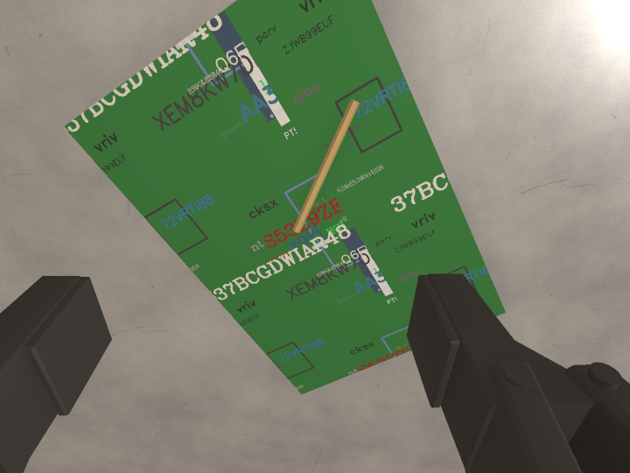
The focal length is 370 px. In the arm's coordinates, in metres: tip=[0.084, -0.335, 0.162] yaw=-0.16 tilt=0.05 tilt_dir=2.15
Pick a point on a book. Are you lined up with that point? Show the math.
Book: at (255, 165)
Where the gripper would land: (286, 169)
Error right in the image ≈ -0.015 m
Error up in the image ≈ 0.002 m
Image right, in the arm's axes = (cos(yaw), sin(yaw)) = (cos(-0.16), sin(-0.16)) = (0.987, -0.159)
Image up, in the arm's axes = (-sin(yaw), cos(yaw)) = (0.159, 0.987)
Move = error right × image right + error up × image up = -0.015 × (0.987, -0.159) + 0.002 × (0.159, 0.987) = (-0.014, 0.004) m
Target = tip + move = (0.084, -0.335) + (-0.014, 0.004) = (0.070, -0.331) m
Distance to move = √((-0.014)² + 0.004²) = 0.015 m
Lined up (within 0.02 m)? 0.015 < 0.02, so yes
